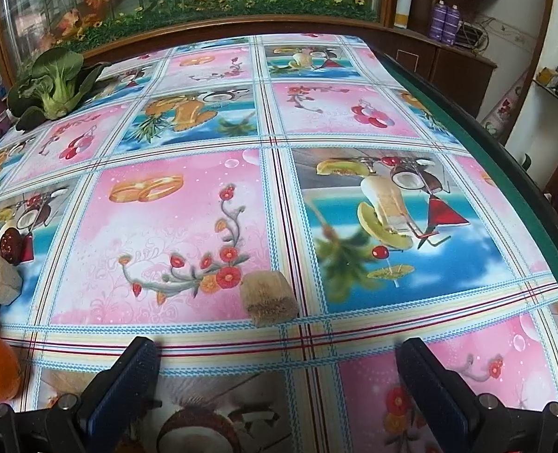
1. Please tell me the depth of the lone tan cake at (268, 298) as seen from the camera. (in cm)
~10.1 cm
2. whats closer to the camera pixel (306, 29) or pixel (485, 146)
pixel (485, 146)
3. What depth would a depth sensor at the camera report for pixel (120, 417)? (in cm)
~6.5 cm
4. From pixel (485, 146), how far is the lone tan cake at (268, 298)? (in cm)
~27.5 cm
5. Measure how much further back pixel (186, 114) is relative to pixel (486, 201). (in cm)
~7.2 cm
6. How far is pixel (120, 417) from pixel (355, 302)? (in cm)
~10.7 cm
